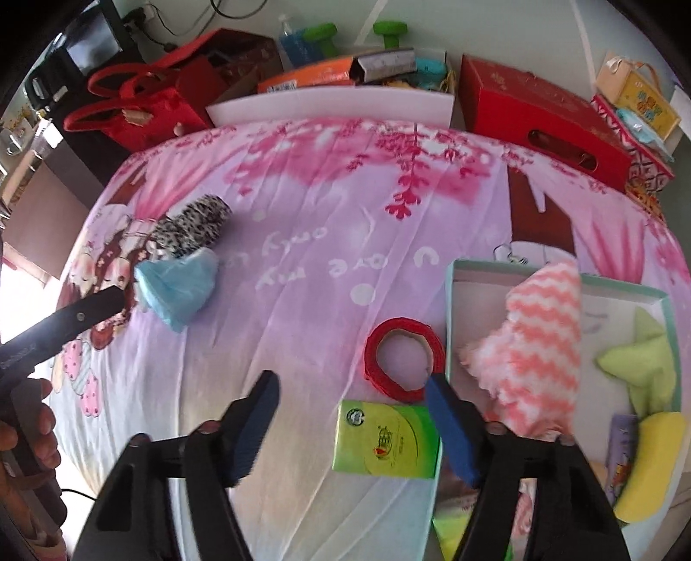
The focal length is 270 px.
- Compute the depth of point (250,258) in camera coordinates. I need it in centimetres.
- Along the camera's viewing axis, point (250,258) is 22.5 centimetres out.
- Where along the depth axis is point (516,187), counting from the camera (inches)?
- The distance between the lens and point (516,187) is 8.9 inches.
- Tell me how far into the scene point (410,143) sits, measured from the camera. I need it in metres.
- Point (410,143) appears at a camera distance of 0.262 metres.
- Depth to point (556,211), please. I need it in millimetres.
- Measured from the camera, point (556,211) is 210 millimetres away.
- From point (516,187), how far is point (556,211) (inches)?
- The Euclidean distance from point (516,187) to point (556,211) measures 2.1 inches.
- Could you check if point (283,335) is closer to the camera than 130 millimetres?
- no
